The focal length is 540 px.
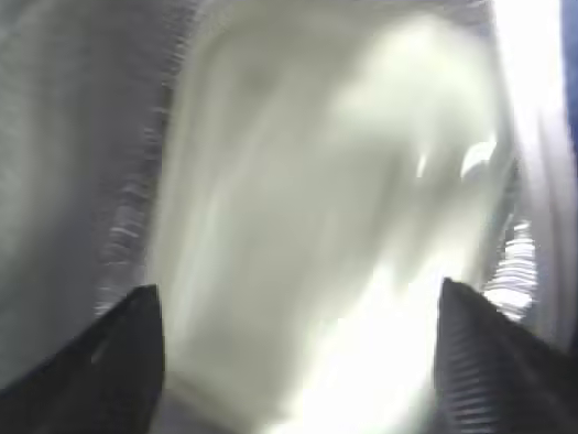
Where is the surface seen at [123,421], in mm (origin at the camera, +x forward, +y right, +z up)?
(98, -29, -36)

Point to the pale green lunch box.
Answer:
[325,208]

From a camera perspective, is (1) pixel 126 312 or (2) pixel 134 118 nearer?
(1) pixel 126 312

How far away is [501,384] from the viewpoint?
8.8 centimetres

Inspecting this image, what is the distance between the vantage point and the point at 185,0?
255 mm

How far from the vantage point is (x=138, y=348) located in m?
0.103

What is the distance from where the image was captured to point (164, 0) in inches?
10.27

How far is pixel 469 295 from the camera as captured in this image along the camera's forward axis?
0.357 feet

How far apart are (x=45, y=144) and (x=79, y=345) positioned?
0.802ft

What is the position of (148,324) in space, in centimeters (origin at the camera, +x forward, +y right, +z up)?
(10.8, -2.8, -2.1)

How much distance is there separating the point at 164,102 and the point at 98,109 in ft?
0.145

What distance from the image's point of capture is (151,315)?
0.110 meters

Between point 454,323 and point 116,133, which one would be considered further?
point 116,133

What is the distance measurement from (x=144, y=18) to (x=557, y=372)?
0.248 meters

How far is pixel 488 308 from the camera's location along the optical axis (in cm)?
10.3

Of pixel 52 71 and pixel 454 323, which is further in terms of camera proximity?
pixel 52 71

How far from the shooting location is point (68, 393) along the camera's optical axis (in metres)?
0.079
